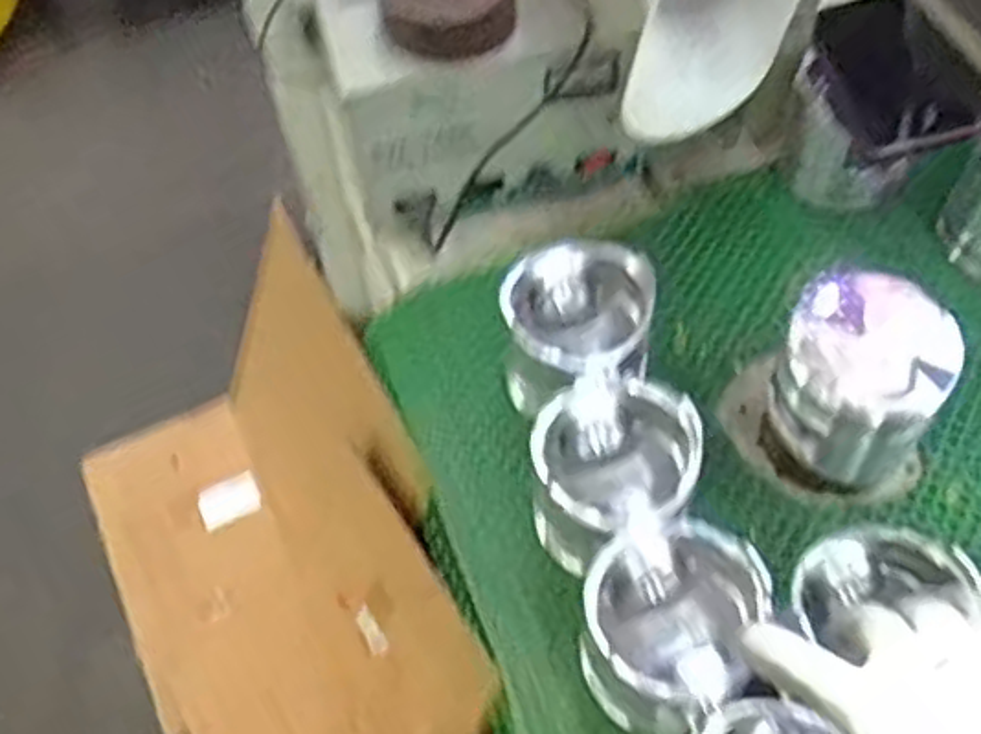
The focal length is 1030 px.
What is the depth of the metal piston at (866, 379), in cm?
59.3
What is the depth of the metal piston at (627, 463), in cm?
58.9
